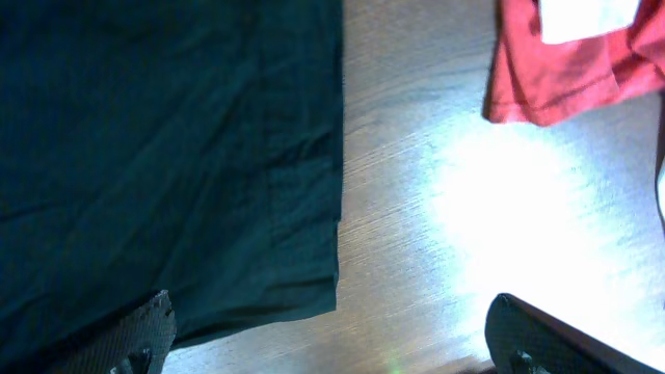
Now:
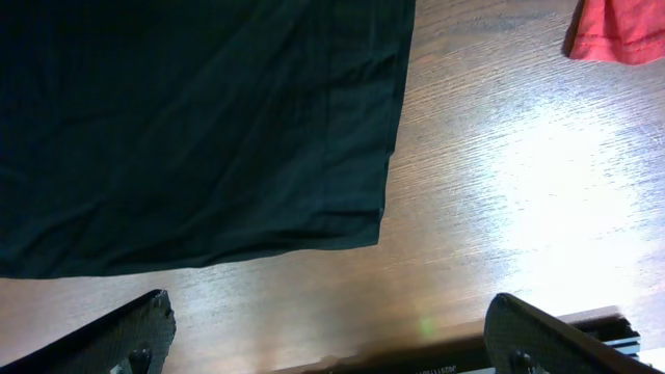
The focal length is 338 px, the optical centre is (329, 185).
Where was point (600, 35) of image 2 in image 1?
[511, 102]
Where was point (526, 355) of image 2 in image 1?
on the gripper
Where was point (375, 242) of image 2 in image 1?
[334, 306]
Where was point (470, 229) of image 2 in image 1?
[424, 280]
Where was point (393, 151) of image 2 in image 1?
[340, 217]
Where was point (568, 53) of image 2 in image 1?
[488, 118]
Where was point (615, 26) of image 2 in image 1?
[522, 93]
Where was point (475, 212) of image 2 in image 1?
[427, 264]
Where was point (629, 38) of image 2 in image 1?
[534, 104]
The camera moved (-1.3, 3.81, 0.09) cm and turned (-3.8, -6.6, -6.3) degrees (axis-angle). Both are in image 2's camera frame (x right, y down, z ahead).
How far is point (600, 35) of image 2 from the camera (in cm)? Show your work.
Match in image 1: (511, 102)
Lens distortion: small
With the camera's turn undone = (511, 102) rotated by (3.8, 6.6, 6.3) degrees = (579, 95)
Shift in y = 95 - 35 = 60 px
Pixels from centre = 95 - 185 = -90 px
Depth = (focal length * move down - pixels from centre * move ahead) / shift = (338 * 3.81 - (-90) * 0.09) / 60 = (1287.78 - (-8.1)) / 60 = 1295.88 / 60 = 21.6 cm
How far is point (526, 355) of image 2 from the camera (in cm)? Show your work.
Match in image 1: it moves with the camera, so can't triangulate
Estimated depth ~ 7.8 cm
